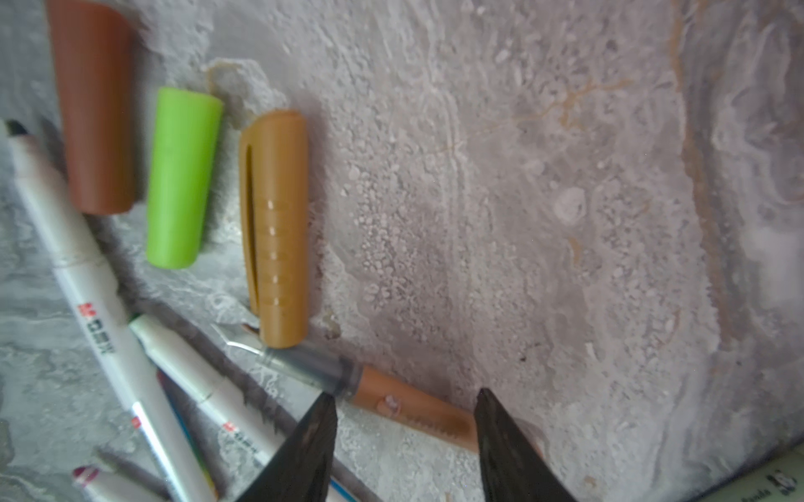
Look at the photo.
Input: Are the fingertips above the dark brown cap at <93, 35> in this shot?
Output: No.
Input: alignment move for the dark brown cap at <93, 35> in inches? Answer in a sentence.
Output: Shift it 2.6 inches left and 3.9 inches up.
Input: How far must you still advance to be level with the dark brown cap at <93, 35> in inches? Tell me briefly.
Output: 0.3 inches forward.
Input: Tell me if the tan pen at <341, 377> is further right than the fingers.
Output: No.
